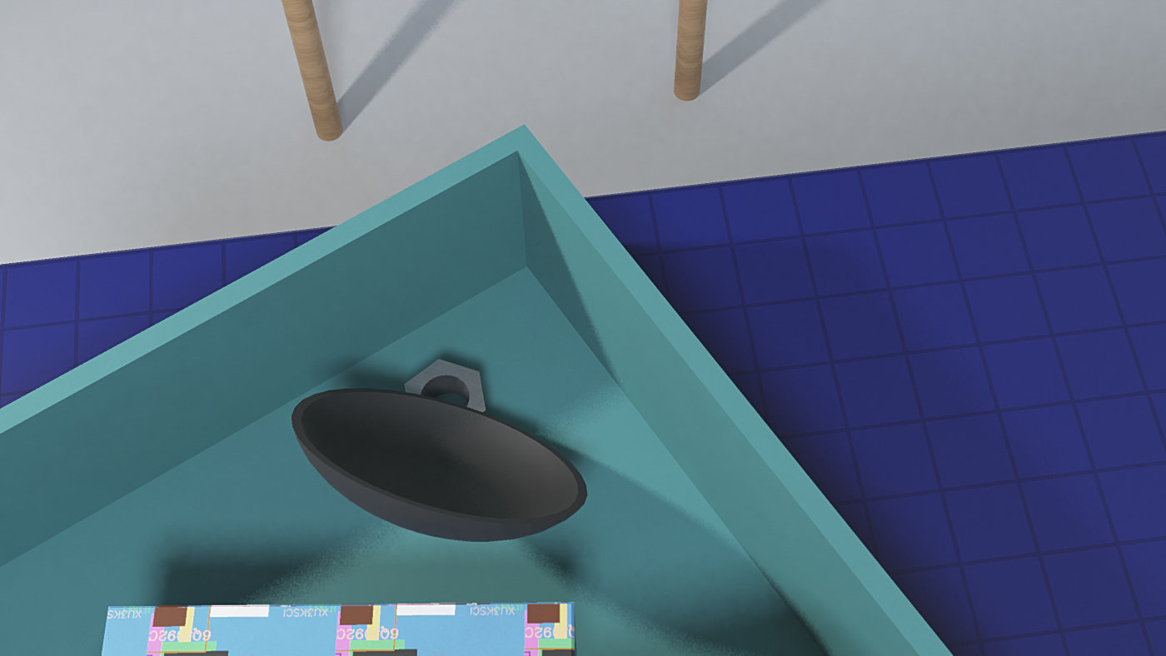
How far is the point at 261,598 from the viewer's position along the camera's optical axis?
0.52 meters

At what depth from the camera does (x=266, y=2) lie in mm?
1775

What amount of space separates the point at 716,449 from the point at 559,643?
0.266 ft

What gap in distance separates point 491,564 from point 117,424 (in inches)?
5.02

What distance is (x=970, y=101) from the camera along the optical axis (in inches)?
66.81

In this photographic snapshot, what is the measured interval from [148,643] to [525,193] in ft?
0.61

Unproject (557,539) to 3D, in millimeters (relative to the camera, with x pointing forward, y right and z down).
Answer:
(531, -8, 70)

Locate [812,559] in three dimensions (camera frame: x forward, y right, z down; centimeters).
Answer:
(47.3, 6.8, 6.8)

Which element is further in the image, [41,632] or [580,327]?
[580,327]

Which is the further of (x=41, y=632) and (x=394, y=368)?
(x=394, y=368)

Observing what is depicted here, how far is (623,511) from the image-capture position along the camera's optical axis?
1.757ft

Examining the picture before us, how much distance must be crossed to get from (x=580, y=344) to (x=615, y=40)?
47.99 inches

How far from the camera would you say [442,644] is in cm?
46.1

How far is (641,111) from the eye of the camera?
1696 mm

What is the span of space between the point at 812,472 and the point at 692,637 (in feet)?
0.24

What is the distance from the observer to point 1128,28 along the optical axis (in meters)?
1.74

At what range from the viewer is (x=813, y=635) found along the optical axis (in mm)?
511

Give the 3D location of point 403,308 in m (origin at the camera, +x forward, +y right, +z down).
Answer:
(0.554, -0.062, -0.007)

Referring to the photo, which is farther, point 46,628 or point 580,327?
point 580,327

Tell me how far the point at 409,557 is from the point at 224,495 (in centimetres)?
6.7

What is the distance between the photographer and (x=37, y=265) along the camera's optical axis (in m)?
0.59
